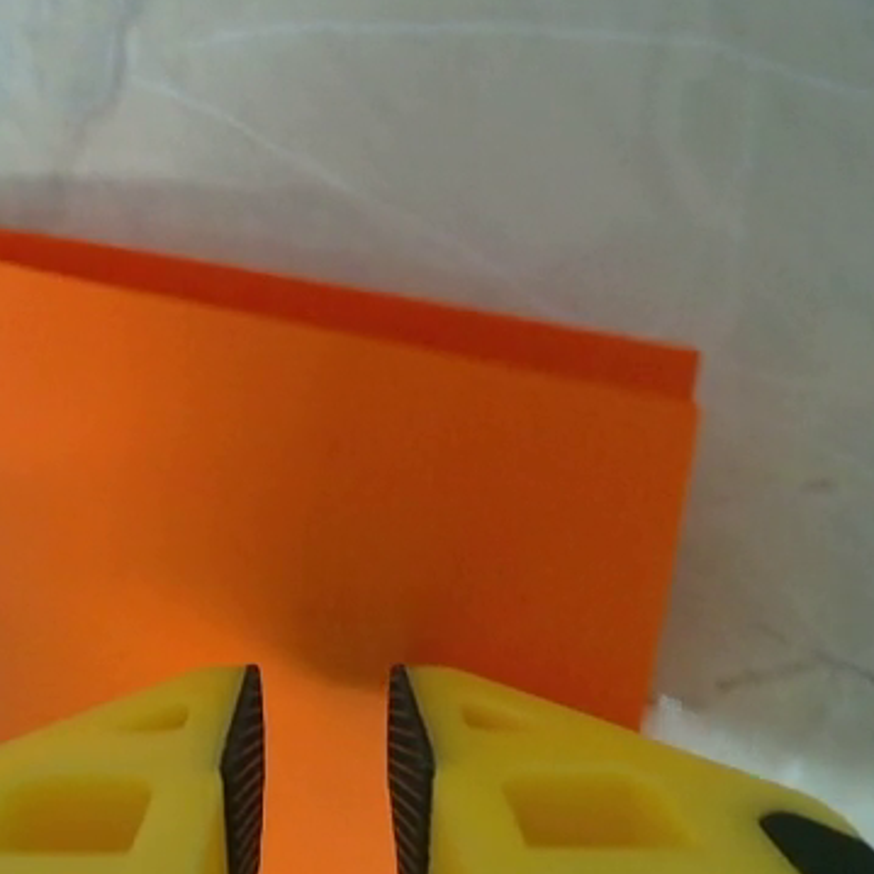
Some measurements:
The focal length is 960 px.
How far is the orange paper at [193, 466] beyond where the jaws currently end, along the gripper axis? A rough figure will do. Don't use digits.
One inch
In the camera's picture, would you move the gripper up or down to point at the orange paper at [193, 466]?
Up
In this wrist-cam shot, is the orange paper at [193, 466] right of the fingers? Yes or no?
No
